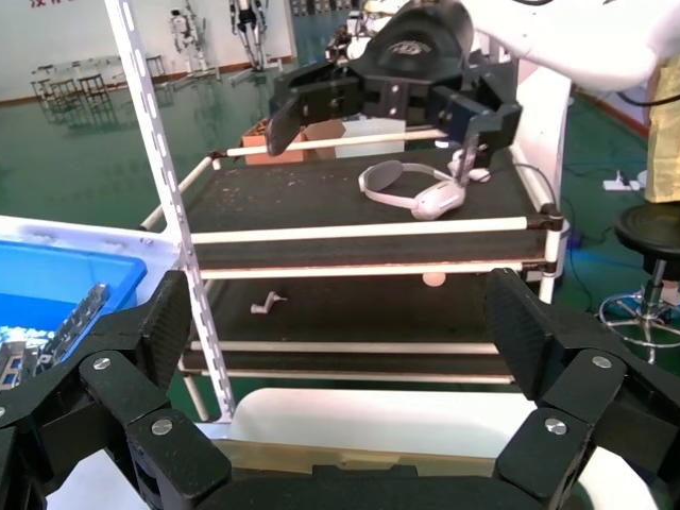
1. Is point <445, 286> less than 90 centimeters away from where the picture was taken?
no
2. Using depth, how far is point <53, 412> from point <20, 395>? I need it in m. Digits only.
0.008
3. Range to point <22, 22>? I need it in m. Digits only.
4.923
